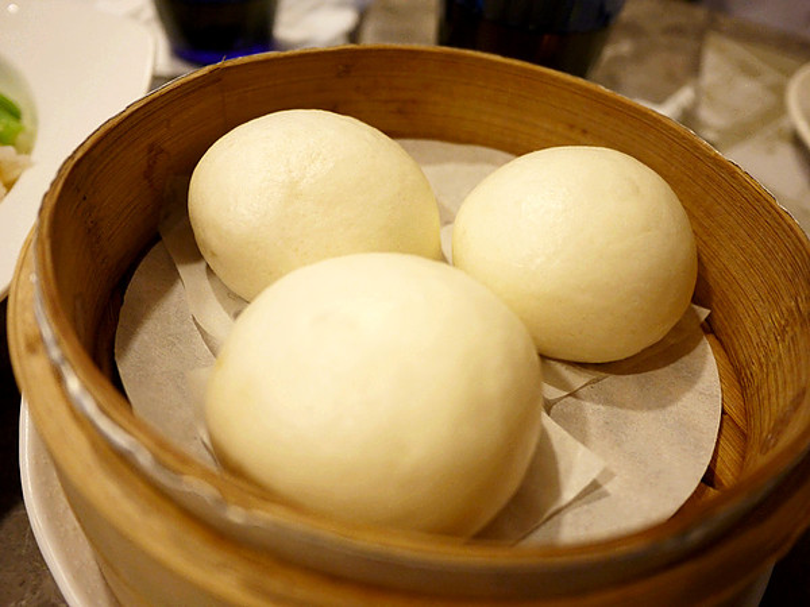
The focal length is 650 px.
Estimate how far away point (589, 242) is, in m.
0.151
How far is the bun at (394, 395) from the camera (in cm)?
13.6
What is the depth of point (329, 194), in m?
0.158
